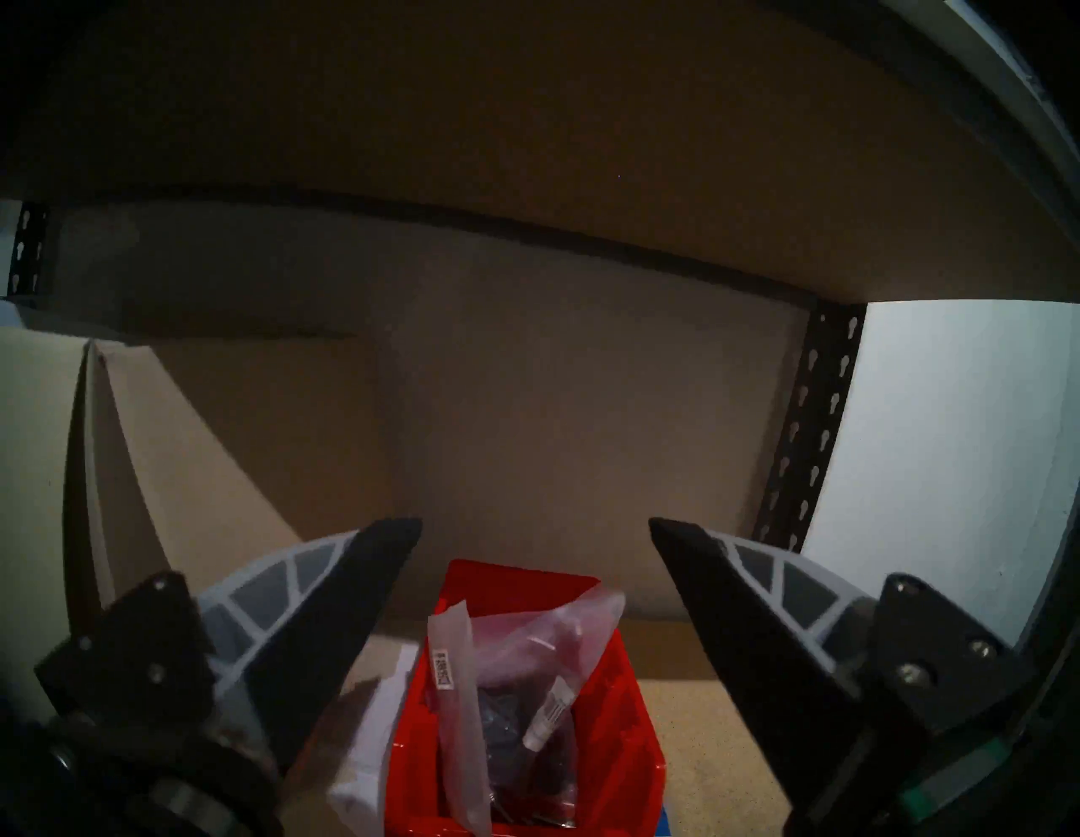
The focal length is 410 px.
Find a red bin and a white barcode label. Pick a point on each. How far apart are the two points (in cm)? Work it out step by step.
Red bin: pixel (620, 760), depth ≈ 15.8 cm
White barcode label: pixel (560, 695), depth ≈ 16.6 cm
Difference across the image ≈ 3.9 cm
Depth difference = 16.6 − 15.8 = 0.8 cm
Total distance = √(difference across the image² + depth difference²) = √(3.9² + 0.8²) = 4.0 cm
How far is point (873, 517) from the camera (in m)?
0.45
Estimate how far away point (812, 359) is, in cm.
39.2
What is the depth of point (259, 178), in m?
0.28
